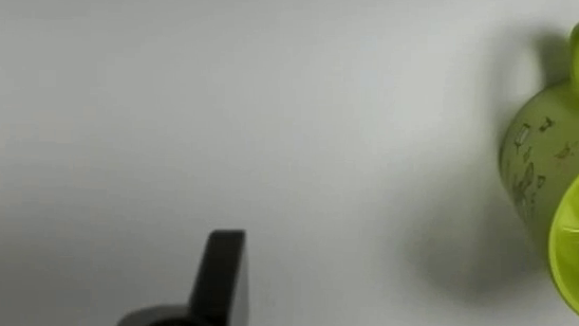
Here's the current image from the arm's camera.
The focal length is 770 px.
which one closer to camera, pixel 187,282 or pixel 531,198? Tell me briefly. Pixel 531,198, by the look of it.
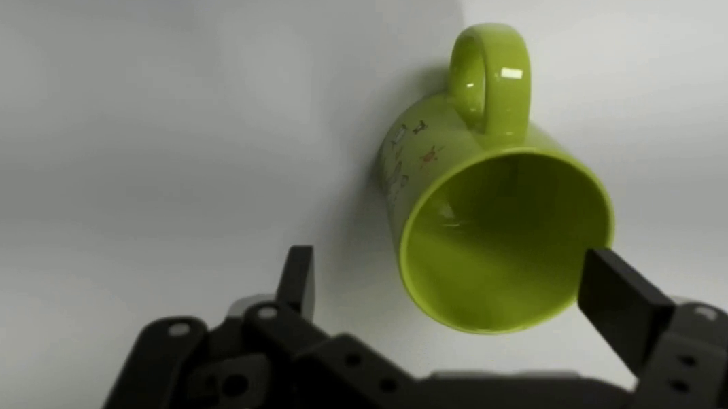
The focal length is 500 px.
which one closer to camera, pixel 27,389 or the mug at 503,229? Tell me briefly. The mug at 503,229, by the look of it.
